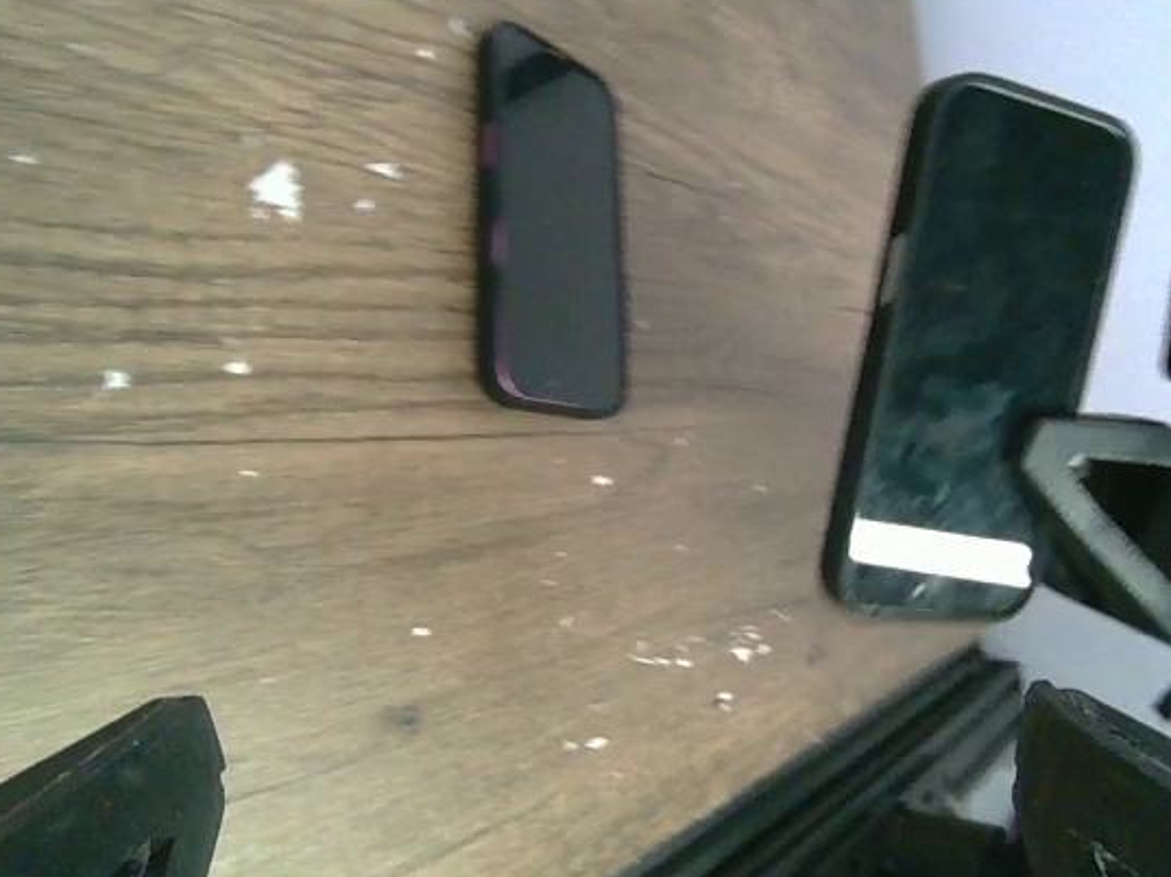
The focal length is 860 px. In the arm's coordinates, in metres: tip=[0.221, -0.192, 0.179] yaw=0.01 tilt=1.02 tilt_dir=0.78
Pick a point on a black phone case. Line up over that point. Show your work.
Black phone case: pixel (487, 53)
Spot straight below the gripper: (79, 671)
Error right in the picture ≈ 0.113 m
Error up in the picture ≈ 0.221 m
Picture right, in the arm's axes = (cos(yaw), sin(yaw)) = (cos(0.01), sin(0.01)) = (1.000, 0.010)
Picture up, in the arm's axes = (-sin(yaw), cos(yaw)) = (-0.010, 1.000)
Move = error right × picture right + error up × picture up = 0.113 × (1.000, 0.010) + 0.221 × (-0.010, 1.000) = (0.111, 0.222) m
New position = tip + move = (0.221, -0.192) + (0.111, 0.222) = (0.332, 0.030) m
Length of the move = √(0.111² + 0.222²) = 0.248 m
Lined up before moving (within 0.02 m)? 0.248 ≥ 0.02, so no
